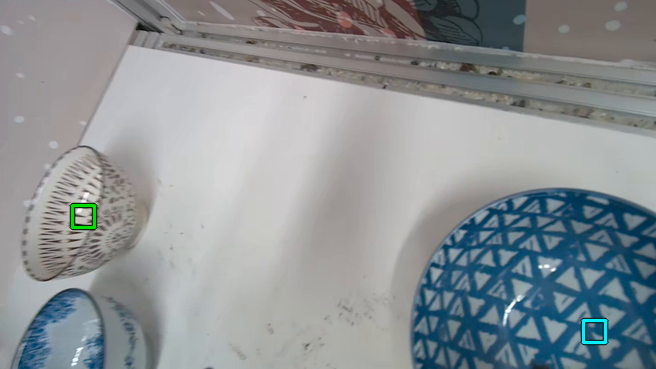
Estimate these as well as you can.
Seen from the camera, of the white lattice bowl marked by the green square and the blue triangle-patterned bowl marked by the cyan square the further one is the white lattice bowl.
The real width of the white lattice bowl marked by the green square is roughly twelve centimetres.
